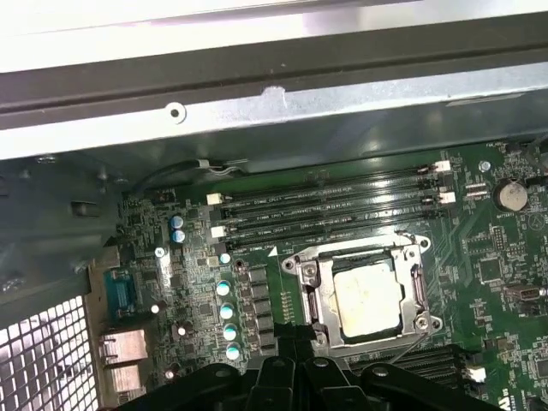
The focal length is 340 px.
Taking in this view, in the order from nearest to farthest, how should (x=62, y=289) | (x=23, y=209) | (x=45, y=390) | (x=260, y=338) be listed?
(x=23, y=209) → (x=45, y=390) → (x=62, y=289) → (x=260, y=338)

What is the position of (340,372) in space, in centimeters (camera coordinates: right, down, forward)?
(2.1, 5.2, 10.9)

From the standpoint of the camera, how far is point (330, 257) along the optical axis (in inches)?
8.86

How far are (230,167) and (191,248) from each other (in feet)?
0.206

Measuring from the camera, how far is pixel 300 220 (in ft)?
0.754

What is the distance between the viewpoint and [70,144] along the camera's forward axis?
7.6 centimetres

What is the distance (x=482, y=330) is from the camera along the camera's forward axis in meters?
0.236

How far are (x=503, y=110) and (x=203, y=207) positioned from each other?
174 millimetres

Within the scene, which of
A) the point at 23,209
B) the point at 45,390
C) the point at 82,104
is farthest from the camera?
the point at 45,390

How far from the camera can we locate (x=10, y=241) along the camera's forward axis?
101 mm

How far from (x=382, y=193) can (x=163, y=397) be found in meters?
0.185

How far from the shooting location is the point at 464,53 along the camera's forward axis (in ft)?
0.266

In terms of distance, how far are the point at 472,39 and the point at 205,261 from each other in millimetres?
189

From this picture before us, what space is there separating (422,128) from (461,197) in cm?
9.5

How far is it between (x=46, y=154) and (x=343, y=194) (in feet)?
0.604

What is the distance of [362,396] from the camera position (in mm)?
92

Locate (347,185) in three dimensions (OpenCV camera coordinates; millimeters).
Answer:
(50, -17, 232)

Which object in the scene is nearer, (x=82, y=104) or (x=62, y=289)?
(x=82, y=104)

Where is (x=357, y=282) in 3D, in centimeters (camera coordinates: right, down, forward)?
(5.5, 4.8, 22.3)

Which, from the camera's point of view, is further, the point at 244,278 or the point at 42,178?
the point at 244,278

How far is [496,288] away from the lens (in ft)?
0.779

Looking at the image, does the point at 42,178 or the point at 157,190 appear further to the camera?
the point at 157,190

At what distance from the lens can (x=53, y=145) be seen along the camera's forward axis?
7.6 cm
